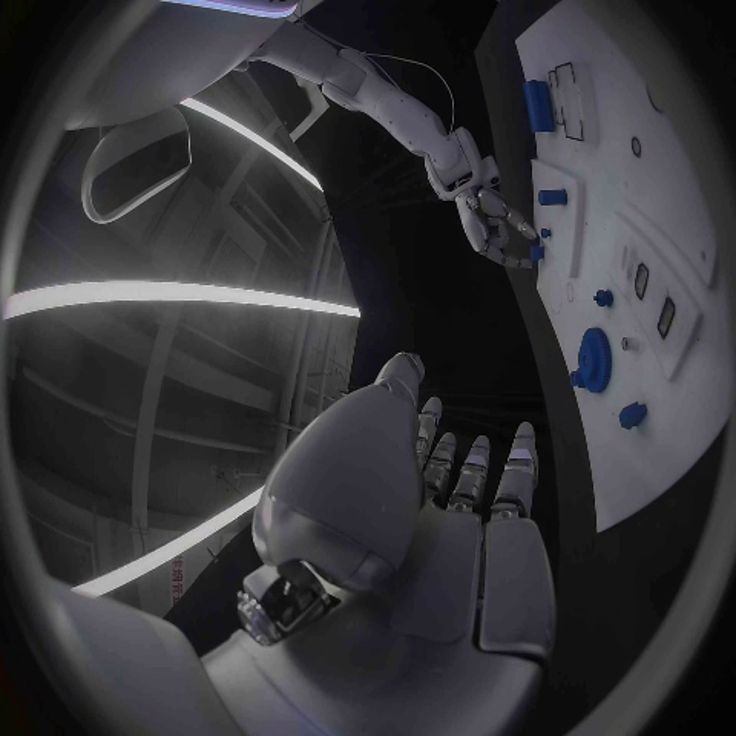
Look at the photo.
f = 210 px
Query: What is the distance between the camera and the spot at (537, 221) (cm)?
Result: Depth: 25.0 cm.
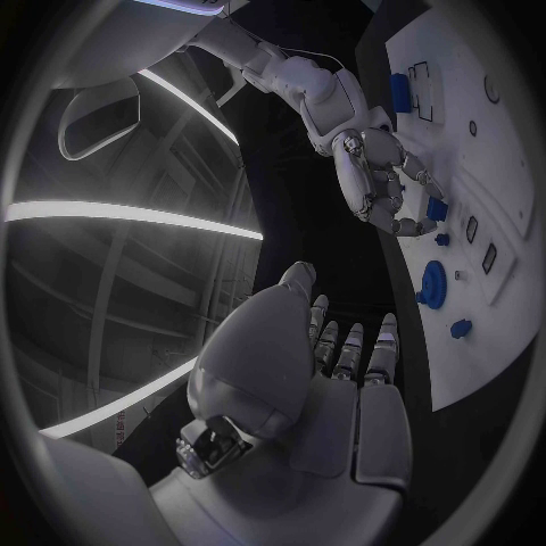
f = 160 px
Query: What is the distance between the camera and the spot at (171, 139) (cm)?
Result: Depth: 176.2 cm.
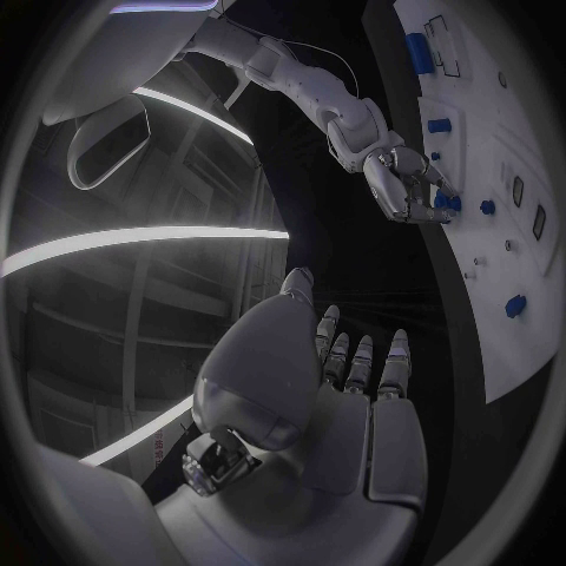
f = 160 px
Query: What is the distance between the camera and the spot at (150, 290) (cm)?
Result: Depth: 150.4 cm.
